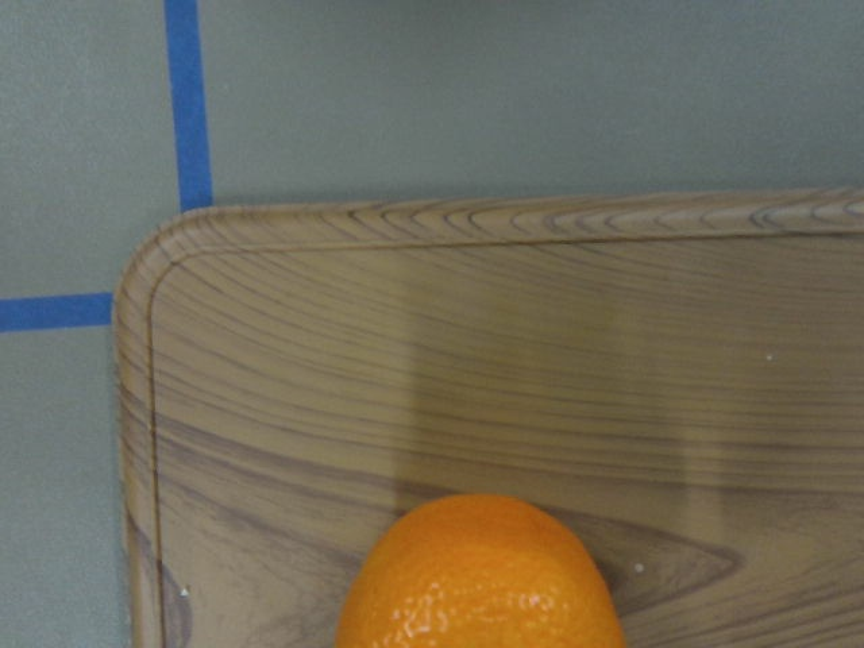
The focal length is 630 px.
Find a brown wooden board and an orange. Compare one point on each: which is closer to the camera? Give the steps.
Brown wooden board: pixel (637, 365), depth ≈ 18.0 cm
Orange: pixel (475, 570), depth ≈ 14.1 cm
Compare the depths: 14.1 < 18.0
Closer to the camera: orange
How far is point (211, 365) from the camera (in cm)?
18.2
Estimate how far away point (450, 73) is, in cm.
18.8
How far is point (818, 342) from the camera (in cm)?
17.7
